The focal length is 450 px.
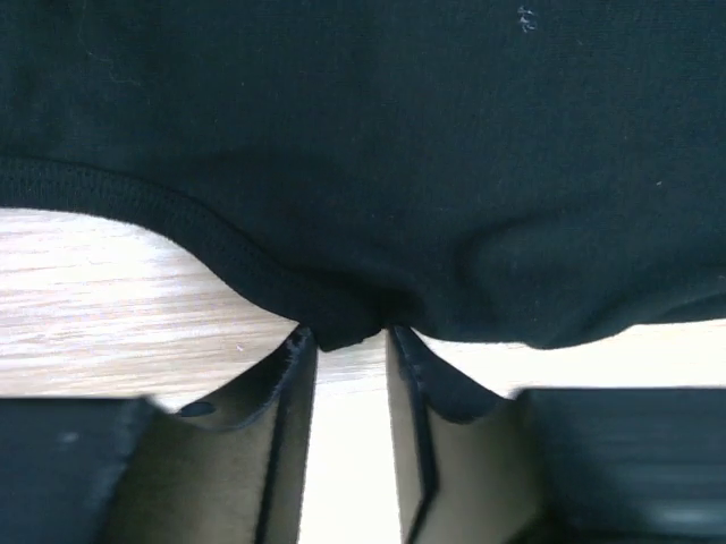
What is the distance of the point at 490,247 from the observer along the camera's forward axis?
149mm

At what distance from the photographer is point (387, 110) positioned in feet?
0.42

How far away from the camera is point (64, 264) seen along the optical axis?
0.438ft

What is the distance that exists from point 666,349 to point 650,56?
0.11m

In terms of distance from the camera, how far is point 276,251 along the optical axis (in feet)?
0.46

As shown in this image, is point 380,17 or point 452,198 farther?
point 452,198

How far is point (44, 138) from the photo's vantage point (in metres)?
0.12

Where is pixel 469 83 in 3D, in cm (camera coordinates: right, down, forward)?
(3.1, -5.6, 12.9)

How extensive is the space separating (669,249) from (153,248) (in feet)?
0.58

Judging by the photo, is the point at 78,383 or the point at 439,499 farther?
the point at 78,383

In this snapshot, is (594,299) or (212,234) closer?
(212,234)

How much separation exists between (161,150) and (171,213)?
0.02 meters

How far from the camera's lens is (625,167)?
0.484ft

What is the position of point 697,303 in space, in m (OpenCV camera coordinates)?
(0.128, 0.011, 0.170)

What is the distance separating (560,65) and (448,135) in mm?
39

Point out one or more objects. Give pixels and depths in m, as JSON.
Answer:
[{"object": "table", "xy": [103, 296], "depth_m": 0.139}]

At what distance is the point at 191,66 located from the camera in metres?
0.12

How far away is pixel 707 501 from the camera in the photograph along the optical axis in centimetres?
3.0
